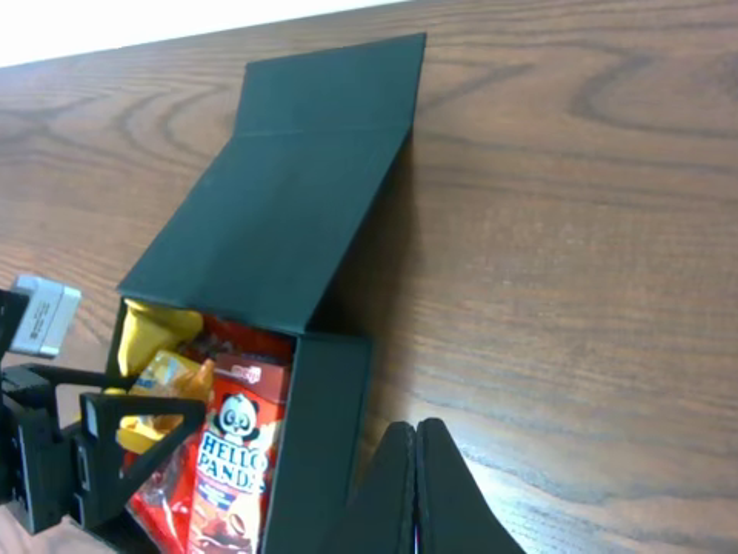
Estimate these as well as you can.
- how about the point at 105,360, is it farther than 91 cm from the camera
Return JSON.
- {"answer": false}
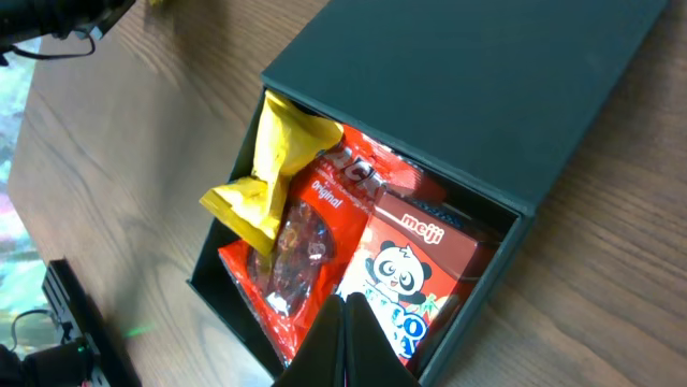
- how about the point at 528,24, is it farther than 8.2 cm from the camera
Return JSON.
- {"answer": true}
